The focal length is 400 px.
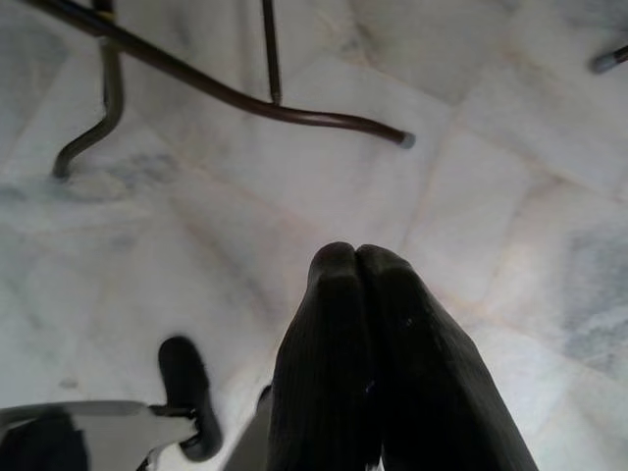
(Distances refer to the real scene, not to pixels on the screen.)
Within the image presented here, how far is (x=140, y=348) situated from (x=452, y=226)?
0.55 metres

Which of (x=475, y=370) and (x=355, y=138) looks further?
(x=355, y=138)

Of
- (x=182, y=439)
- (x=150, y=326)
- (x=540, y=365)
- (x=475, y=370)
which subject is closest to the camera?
(x=475, y=370)

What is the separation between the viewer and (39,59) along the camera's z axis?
830mm

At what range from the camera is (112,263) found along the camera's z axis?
2.240 feet

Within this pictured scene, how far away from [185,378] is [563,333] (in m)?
0.58

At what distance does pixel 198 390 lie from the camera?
603 millimetres

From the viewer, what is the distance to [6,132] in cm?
79.0

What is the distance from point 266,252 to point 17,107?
2.044 ft

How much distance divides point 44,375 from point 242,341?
350mm

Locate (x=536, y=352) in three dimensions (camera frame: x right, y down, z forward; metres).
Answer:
(0.335, 0.181, 0.594)

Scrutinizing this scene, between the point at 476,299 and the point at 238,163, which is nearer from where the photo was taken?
the point at 476,299

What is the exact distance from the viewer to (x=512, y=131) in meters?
0.65

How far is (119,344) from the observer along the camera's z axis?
659 mm

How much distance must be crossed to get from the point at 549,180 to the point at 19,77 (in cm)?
104.5

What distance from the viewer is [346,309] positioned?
6.5 centimetres

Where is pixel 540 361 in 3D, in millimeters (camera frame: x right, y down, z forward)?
(339, 193, 592)

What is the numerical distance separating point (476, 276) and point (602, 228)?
20.7 cm

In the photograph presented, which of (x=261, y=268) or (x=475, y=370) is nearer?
(x=475, y=370)

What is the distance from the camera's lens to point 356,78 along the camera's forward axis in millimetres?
692

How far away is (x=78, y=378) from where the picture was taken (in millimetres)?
660

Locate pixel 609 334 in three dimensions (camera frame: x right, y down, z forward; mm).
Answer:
(440, 151, 587)

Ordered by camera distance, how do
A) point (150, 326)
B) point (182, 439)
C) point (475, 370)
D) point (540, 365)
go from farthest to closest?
point (150, 326) → point (540, 365) → point (182, 439) → point (475, 370)
